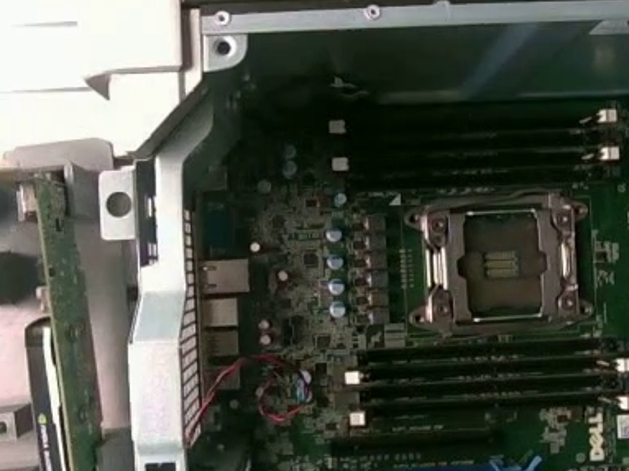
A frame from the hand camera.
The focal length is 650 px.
Query: More than 69 centimetres between the camera and the surface at (444, 302)? Write 1 for yes and 0 for no.
Result: 0
Query: From where this photo was taken, how far away is the surface at (304, 84)?
Result: Around 31.0 centimetres.
Query: For this image, determine the depth of the surface at (33, 17).
Result: Around 39.0 centimetres.
Query: Depth to the surface at (122, 273), please.
Result: Around 37.9 centimetres.
Query: I'd like the distance from the camera to the surface at (86, 342).
Result: Around 34.2 centimetres.
